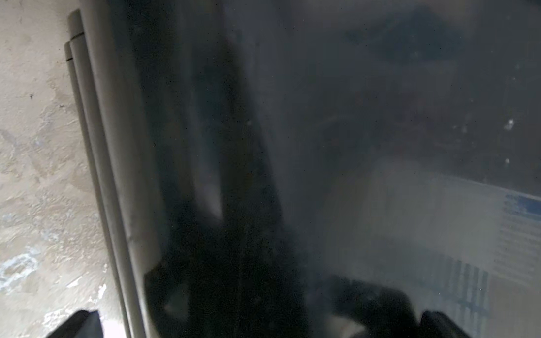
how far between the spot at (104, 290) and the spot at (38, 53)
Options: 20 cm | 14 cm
14 cm
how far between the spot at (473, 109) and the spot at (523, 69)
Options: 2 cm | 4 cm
4 cm
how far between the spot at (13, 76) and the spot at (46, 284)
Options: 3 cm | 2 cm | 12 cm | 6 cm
12 cm
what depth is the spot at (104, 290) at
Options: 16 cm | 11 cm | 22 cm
22 cm
